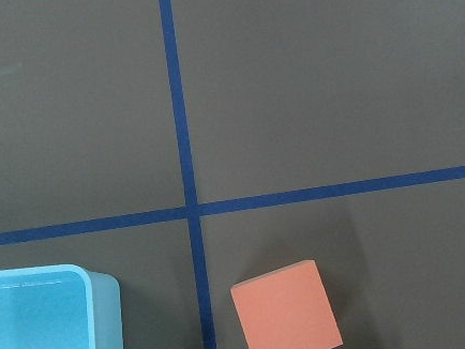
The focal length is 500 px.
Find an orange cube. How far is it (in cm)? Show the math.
Pixel: (283, 304)
Edges: (243, 330), (328, 301)
Size in pixels = sqrt((328 - 243)**2 + (330 - 301)**2) = 90 px
Actual size ~ 6.2 cm
Distance = focal length * actual size / size in pixels = 500 * 6.2 / 90 = 34.4 cm
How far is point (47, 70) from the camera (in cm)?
43.0
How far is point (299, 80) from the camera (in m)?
0.429
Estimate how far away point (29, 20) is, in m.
0.435
